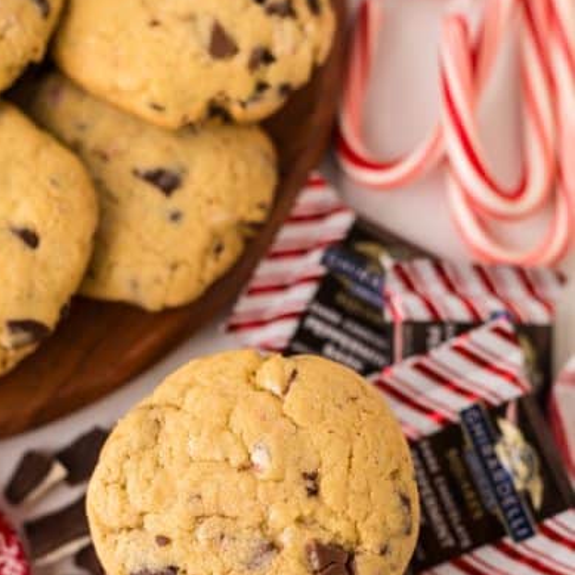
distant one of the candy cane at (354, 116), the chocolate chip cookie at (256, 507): the candy cane
